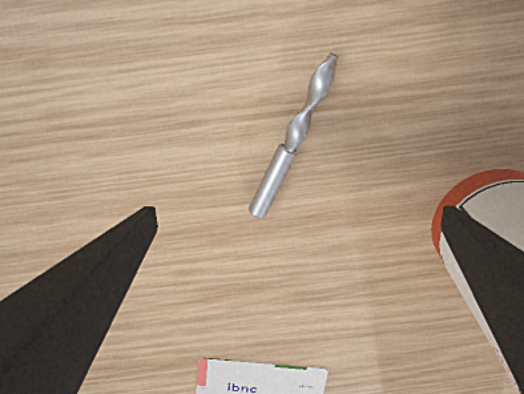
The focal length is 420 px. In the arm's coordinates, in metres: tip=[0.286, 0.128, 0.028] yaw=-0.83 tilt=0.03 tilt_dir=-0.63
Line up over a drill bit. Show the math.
Drill bit: pixel (293, 139)
Spot straight below the gripper: (294, 127)
Gap right in the image ≈ -0.001 m
Gap up in the image ≈ -0.006 m
Image right, in the arm's axes = (cos(yaw), sin(yaw)) = (cos(-0.83), sin(-0.83)) = (0.675, -0.738)
Image up, in the arm's axes = (-sin(yaw), cos(yaw)) = (0.738, 0.675)
Move = gap right × image right + gap up × image up = -0.001 × (0.675, -0.738) + (-0.006) × (0.738, 0.675) = (-0.005, -0.003) m
Goal = tip + move = (0.286, 0.128) + (-0.005, -0.003) = (0.281, 0.125) m
Length of the move = √((-0.005)² + (-0.003)²) = 0.006 m
Already lined up (within 0.02 m)? 0.006 < 0.02, so yes
